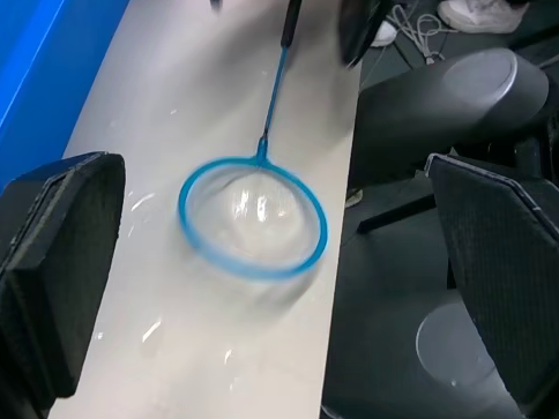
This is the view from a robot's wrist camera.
Is the spot at (513, 297) less than 40 millimetres from the camera? True or false?
Answer: false
Say whether the spot at (281, 339) is located less than 500 millimetres from the camera that shot this. True or false?
Answer: true
Does the camera see the spot at (178, 334) at a greater distance than the spot at (474, 116)? True or false?
Answer: false
Distance from camera to the spot at (240, 89): does it exceed 630 millimetres? True or false?
Answer: false
